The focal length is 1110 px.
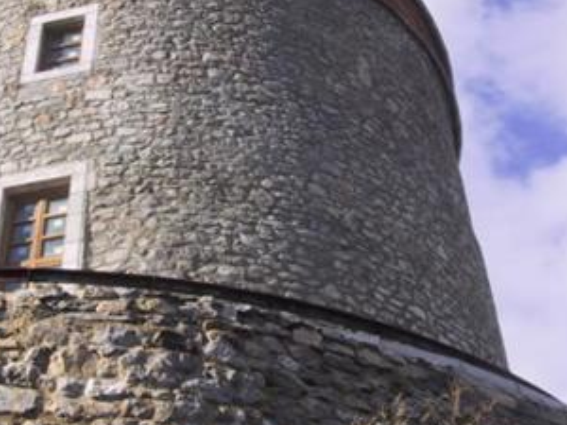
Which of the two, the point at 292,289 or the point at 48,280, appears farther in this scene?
the point at 292,289

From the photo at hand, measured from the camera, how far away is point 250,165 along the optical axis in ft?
29.3

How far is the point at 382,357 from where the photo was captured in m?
6.63

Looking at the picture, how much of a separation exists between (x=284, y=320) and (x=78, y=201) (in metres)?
2.80

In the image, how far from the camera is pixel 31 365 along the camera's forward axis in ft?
18.8

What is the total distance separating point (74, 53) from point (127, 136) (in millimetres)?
1366

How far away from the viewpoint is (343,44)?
10.5 meters

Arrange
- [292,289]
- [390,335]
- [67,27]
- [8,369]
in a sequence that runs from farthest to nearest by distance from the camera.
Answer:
[67,27] > [292,289] > [390,335] > [8,369]

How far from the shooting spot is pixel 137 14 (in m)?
9.90

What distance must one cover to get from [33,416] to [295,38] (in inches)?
217

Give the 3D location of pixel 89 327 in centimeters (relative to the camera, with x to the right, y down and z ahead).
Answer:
(-104, 62, 593)

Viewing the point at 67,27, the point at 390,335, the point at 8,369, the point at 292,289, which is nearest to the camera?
the point at 8,369

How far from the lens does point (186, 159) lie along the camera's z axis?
8.84m

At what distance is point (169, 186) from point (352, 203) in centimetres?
157

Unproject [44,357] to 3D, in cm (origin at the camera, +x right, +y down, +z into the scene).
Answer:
(-125, 76, 577)

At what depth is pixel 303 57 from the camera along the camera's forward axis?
10.0m

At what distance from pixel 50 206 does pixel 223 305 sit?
10.0 ft

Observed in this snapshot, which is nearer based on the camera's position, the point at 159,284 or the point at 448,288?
the point at 159,284

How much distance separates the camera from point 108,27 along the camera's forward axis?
9.86 metres

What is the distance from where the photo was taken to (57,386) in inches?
223

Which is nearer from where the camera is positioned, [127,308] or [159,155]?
[127,308]

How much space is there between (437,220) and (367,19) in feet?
7.65

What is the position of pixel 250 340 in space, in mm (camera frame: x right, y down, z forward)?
(-185, 713, 6169)
